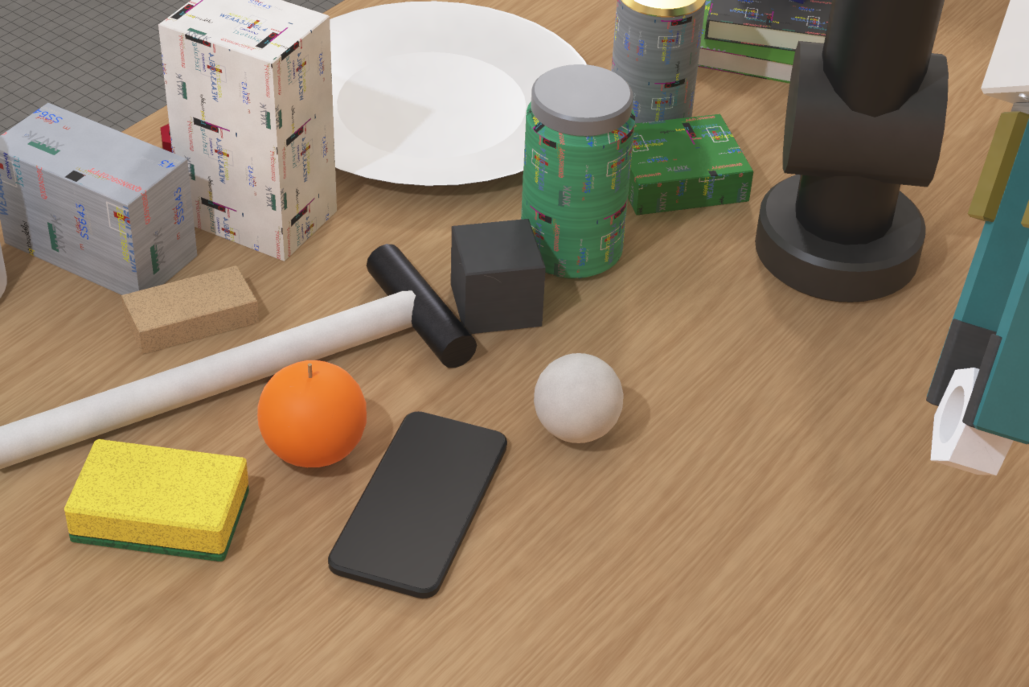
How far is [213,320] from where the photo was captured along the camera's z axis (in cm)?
121.5

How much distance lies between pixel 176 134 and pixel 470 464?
33.1 centimetres

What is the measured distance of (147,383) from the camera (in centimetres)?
114.9

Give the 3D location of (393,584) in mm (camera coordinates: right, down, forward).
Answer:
(-70, 140, 1055)

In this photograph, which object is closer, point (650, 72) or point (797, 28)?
point (650, 72)

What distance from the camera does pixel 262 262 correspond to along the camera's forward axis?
1.284 meters

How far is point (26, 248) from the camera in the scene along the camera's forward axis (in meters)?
1.278

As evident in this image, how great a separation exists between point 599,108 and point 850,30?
17.1 centimetres

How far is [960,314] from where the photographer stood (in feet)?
2.465

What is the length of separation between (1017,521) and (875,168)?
10.03 inches

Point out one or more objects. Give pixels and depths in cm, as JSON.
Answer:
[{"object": "plate", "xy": [436, 90], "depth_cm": 144.8}]

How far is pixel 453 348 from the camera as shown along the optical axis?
1.195m

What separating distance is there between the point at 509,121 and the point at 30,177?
382 mm

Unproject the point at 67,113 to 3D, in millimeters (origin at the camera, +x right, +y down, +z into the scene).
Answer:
(-312, -161, 1264)

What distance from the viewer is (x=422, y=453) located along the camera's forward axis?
3.722 ft

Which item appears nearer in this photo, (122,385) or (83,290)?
(122,385)

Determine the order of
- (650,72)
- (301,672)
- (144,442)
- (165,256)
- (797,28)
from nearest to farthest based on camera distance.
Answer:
(301,672) < (144,442) < (165,256) < (650,72) < (797,28)

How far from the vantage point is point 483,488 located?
1.115 m
